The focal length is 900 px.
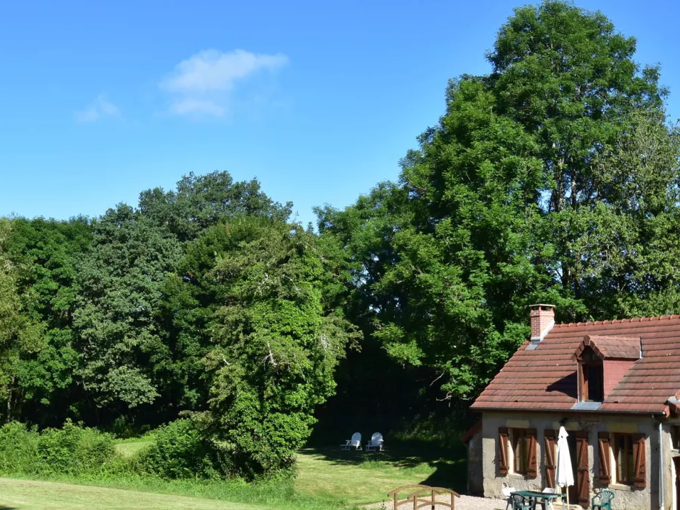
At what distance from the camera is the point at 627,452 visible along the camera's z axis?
27.5 metres

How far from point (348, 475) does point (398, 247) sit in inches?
423

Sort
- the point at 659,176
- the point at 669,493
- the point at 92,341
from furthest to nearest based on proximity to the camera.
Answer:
the point at 92,341, the point at 659,176, the point at 669,493

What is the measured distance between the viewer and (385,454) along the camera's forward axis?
46.6 metres

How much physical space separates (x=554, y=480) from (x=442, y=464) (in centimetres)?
1150

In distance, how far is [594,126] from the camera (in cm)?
4043

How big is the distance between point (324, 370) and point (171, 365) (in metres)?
19.6

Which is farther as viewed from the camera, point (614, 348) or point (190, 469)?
point (190, 469)

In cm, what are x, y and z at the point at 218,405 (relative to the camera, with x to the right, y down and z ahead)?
(-449, 559, 3343)

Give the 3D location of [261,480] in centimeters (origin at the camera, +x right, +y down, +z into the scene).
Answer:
(-284, 815, 3262)

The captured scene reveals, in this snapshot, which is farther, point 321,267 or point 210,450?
point 321,267

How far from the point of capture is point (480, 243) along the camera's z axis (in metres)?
39.2

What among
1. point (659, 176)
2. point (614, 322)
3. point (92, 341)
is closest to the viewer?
point (614, 322)

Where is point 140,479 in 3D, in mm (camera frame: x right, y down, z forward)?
(-7417, 8329, 33598)

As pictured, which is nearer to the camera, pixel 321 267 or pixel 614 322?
pixel 614 322

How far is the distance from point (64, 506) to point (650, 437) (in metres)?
16.9

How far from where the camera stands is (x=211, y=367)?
110 feet

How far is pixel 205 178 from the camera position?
73.0 metres

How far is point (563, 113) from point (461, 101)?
4.81 metres

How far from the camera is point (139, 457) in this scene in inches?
1368

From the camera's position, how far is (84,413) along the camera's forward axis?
5812cm

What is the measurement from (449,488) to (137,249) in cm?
2709

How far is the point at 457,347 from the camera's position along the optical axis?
39011 mm
